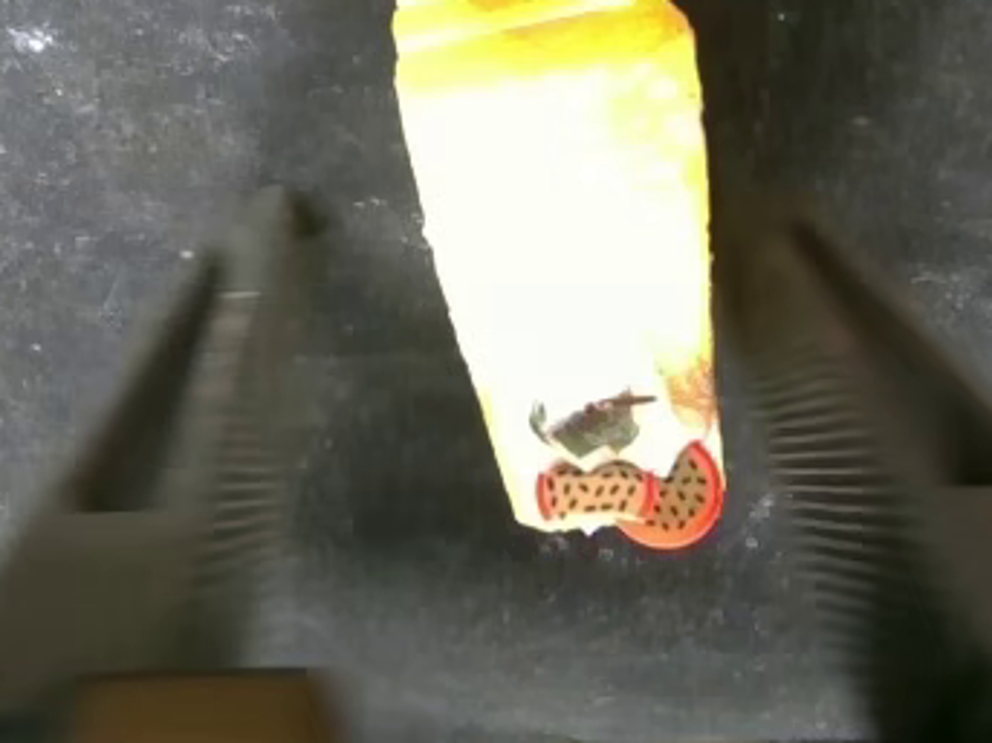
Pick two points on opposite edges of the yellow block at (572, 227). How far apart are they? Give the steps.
Physical size ≈ 2.4 cm
Edges: (435, 255), (707, 200)
Size in the image = √((707 - 435)² + (255 - 200)²) = 278 px
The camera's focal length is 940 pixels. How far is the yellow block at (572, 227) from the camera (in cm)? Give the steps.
Distance from the camera = focal length × physical size / size in the image = 940 × 2.4 / 278 = 8.1 cm
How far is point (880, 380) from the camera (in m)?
0.08
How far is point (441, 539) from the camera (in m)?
0.16
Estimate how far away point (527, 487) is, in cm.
9.7
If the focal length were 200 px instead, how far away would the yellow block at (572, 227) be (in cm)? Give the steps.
Distance from the camera = focal length × physical size / size in the image = 200 × 2.4 / 278 = 1.7 cm
